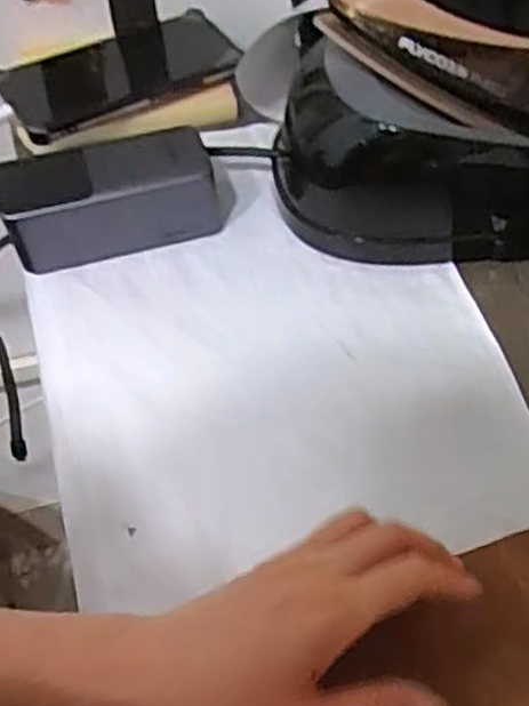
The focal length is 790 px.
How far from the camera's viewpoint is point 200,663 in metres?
0.302

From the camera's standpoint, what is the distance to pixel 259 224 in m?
0.547

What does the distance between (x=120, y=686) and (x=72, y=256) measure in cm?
30.0

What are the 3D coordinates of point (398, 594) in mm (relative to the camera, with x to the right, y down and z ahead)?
(56, 101, 316)

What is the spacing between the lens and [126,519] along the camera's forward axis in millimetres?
424

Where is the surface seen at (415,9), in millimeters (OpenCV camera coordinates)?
(84, -185, 454)

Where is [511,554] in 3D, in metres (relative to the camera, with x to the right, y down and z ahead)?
(0.127, 0.104, 0.386)

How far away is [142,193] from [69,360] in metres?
0.110

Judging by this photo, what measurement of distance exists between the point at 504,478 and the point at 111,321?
0.262 m

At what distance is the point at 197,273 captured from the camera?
1.752ft

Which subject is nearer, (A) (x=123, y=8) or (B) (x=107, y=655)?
(B) (x=107, y=655)

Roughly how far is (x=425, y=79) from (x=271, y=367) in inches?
7.20

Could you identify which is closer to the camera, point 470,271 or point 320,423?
point 320,423

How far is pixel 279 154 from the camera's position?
1.802 ft

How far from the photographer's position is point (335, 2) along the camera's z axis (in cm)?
45.7

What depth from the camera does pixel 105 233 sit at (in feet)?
1.720

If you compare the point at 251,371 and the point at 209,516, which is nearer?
the point at 209,516

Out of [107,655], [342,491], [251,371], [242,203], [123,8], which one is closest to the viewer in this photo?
[107,655]

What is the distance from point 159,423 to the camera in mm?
462

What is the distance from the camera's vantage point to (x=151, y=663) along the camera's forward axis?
305mm

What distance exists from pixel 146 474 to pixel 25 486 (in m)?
0.678

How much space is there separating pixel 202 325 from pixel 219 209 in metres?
0.082

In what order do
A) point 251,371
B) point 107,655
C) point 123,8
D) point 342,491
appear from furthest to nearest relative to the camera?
point 123,8
point 251,371
point 342,491
point 107,655
